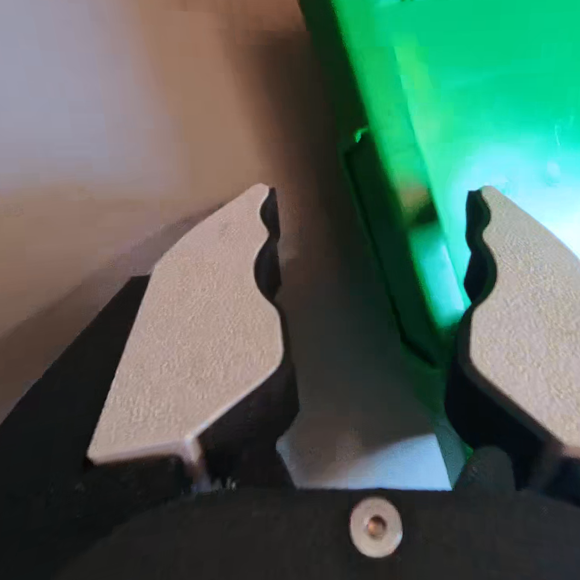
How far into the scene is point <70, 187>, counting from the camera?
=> About 157 mm
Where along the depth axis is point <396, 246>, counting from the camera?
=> About 129 mm
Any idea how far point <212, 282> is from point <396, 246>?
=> About 59 mm
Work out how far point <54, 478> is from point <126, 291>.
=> About 37 mm
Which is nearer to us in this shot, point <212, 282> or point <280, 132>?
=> Point <212, 282>
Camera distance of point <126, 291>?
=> About 98 mm
